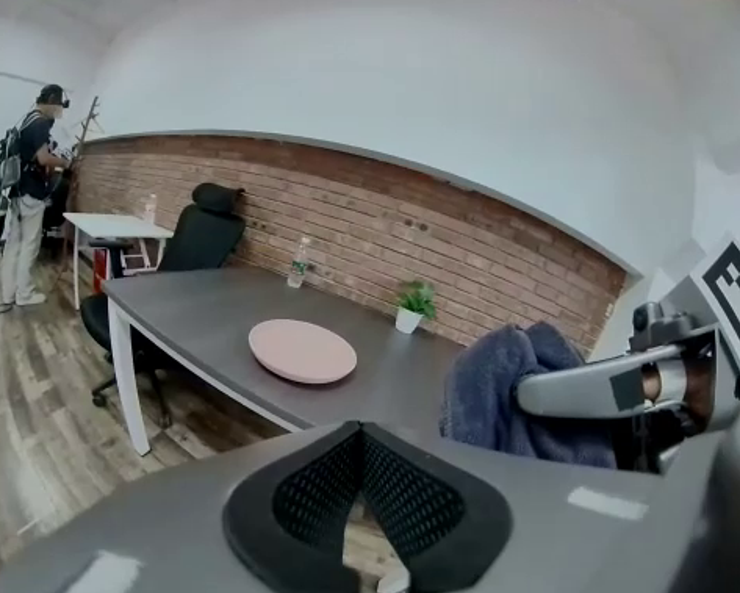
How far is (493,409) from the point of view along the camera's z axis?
0.130 metres

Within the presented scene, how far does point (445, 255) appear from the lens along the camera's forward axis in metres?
1.051

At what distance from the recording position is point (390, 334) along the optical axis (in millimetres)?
901

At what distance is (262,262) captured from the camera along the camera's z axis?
122.7 centimetres

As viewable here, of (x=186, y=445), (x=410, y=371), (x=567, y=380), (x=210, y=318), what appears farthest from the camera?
(x=186, y=445)

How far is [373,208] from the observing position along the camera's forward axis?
3.560ft

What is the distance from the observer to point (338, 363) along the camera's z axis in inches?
21.07

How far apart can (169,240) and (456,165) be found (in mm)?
1581

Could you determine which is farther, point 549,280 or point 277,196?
point 277,196

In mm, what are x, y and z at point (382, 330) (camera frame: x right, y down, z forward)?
(49, 133, 902)

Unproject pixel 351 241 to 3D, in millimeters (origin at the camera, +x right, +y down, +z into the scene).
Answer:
(-89, -266, 1123)

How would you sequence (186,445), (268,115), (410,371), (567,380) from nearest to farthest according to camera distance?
(567,380), (410,371), (186,445), (268,115)

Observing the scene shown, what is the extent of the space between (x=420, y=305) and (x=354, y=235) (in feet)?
1.530

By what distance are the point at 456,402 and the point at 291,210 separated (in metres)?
1.233

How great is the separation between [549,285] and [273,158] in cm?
155.3

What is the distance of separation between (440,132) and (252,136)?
3.204 feet

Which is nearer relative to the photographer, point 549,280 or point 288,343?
point 288,343

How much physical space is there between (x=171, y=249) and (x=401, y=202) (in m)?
1.296

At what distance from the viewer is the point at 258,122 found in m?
0.994

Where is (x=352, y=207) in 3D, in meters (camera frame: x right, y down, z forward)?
(-0.081, -0.431, 1.101)

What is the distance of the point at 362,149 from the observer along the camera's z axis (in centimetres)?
93.3

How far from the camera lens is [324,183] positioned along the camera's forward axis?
43.69 inches

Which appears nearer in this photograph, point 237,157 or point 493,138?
point 493,138
